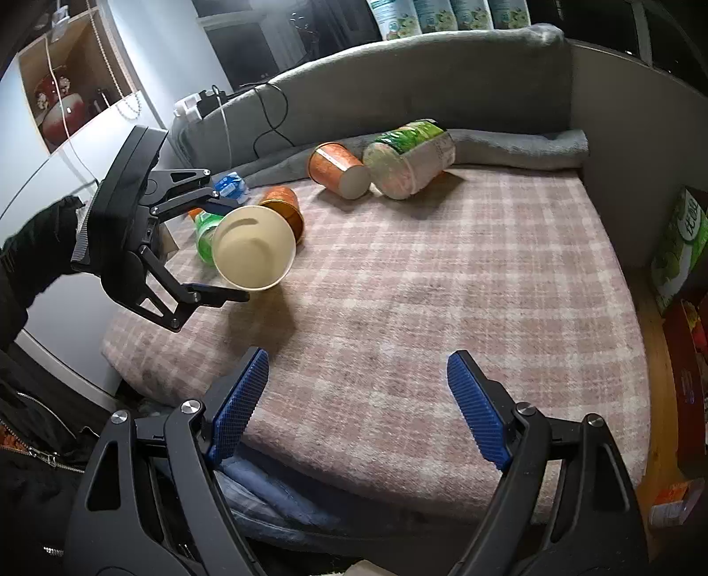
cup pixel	column 253, row 248
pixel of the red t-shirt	Red t-shirt not visible.
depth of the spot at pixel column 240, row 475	17.9 cm.
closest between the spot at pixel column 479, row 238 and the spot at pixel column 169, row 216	The spot at pixel column 169, row 216.
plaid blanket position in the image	column 443, row 284
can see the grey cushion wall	Yes.
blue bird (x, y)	Blue bird not visible.
